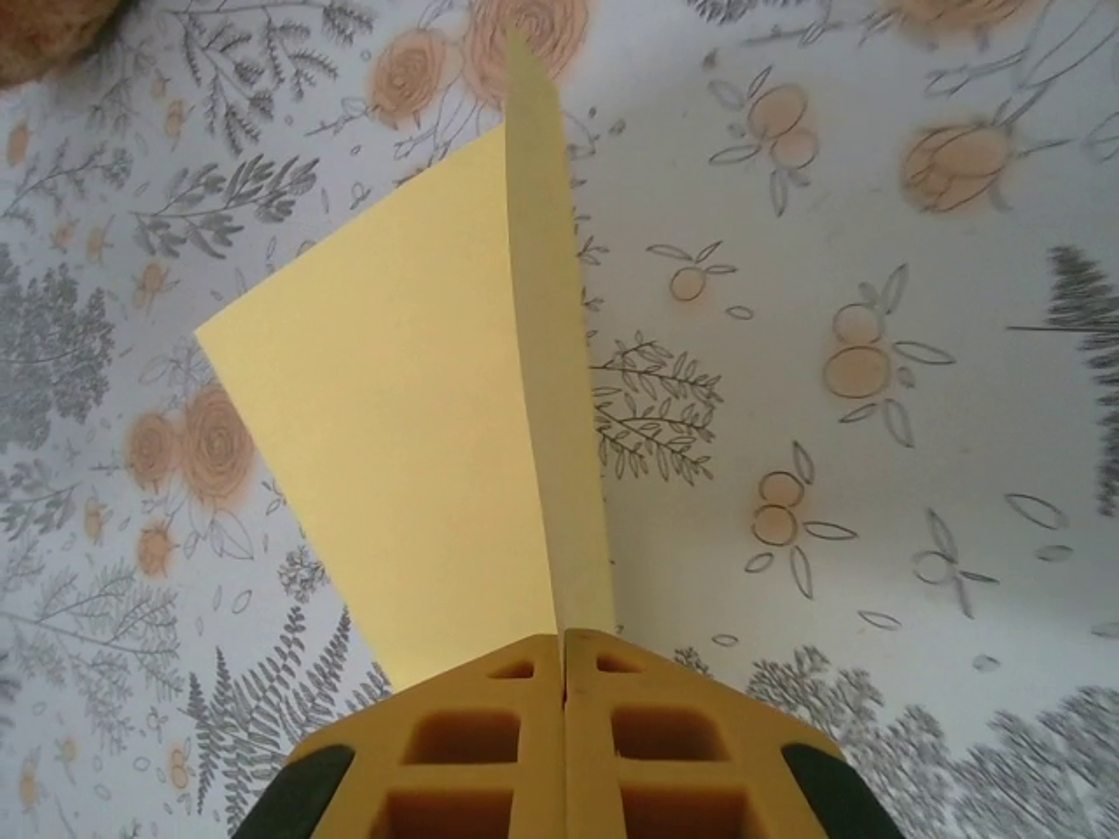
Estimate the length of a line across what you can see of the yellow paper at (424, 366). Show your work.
Physical size ≈ 6.8 cm
Edge pixels: (228, 391), (585, 347)
Size in pixels = √((585 - 228)² + (391 - 347)²) = 360 px
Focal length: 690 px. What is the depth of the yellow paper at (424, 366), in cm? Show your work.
Depth = focal length · physical size / size in pixels = 690 · 6.8 / 360 = 13.0 cm
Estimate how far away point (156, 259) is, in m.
0.27
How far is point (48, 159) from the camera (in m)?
0.32
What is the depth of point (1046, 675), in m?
0.13
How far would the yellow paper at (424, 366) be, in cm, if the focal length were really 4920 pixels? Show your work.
Depth = focal length · physical size / size in pixels = 4920 · 6.8 / 360 = 92.9 cm
